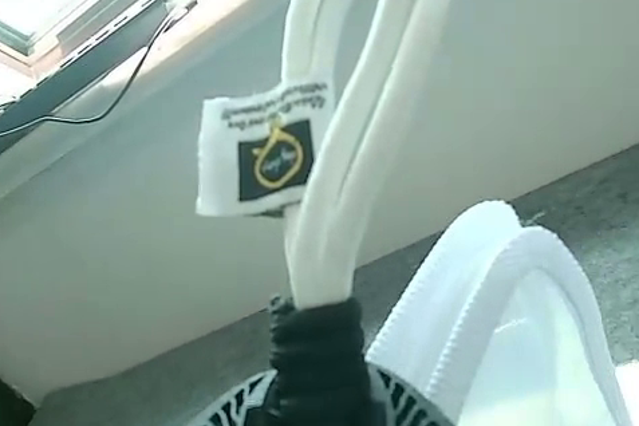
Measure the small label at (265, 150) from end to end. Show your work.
Actual span ≈ 2.4 cm
Edges: (265, 94), (265, 213)
Apparent span = 213 − 94 = 119 px
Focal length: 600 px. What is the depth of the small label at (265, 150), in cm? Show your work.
Depth = focal length × actual span / apparent span = 600 × 2.4 / 119 = 12.1 cm
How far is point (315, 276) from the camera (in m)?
0.12
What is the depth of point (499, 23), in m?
0.55
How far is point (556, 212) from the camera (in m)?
0.55
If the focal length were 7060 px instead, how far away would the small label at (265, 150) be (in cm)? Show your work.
Depth = focal length × actual span / apparent span = 7060 × 2.4 / 119 = 142.4 cm
